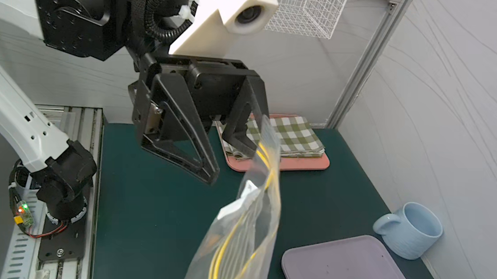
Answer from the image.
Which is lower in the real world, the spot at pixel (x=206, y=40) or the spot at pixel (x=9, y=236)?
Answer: The spot at pixel (x=9, y=236).
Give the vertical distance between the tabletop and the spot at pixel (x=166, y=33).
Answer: 41.4 cm.
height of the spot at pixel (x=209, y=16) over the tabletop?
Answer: 44.2 cm.
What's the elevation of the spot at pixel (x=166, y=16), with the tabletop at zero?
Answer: 42.0 cm.
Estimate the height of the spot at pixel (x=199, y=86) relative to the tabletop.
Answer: 39.9 cm.
